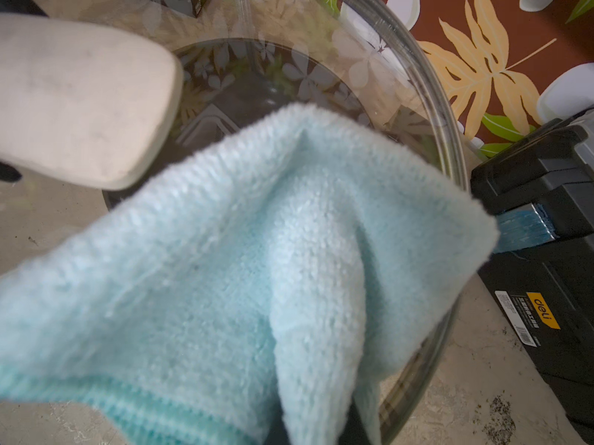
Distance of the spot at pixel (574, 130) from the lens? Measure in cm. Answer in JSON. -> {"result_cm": 25.3}
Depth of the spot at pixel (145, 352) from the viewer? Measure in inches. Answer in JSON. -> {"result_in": 2.4}
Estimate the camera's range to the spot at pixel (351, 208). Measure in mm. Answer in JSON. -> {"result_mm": 70}
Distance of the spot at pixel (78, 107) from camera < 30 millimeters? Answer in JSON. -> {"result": false}
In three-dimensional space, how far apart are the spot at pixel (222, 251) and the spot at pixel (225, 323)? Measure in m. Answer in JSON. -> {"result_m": 0.021}
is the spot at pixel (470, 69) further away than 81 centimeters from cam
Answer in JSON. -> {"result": false}
